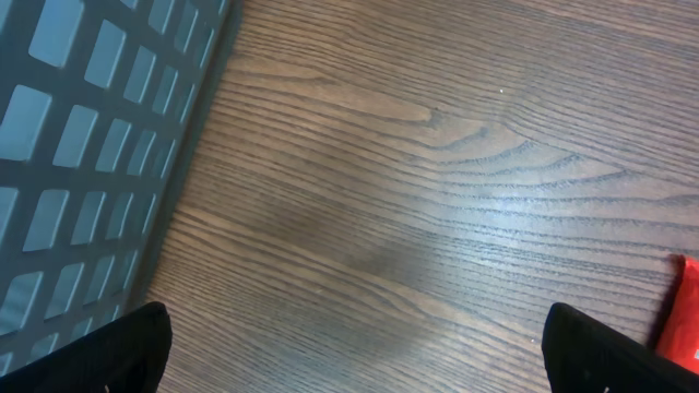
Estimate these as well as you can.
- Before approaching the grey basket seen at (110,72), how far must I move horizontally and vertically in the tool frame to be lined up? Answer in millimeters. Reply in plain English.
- Aligning the claw with the grey basket seen at (110,72) in the gripper's frame takes 103 millimeters left and 54 millimeters up.
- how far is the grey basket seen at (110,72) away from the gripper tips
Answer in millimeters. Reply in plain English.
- The grey basket seen at (110,72) lies roughly 147 millimeters from the fingertips.
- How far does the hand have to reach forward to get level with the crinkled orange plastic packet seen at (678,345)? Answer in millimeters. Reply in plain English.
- Looking down the gripper's axis, the fingertips are behind the crinkled orange plastic packet seen at (678,345) by 80 millimeters.
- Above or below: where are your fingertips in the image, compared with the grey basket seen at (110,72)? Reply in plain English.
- The fingertips appear below the grey basket seen at (110,72) in the image.
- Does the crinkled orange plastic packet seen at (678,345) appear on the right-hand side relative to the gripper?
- Yes
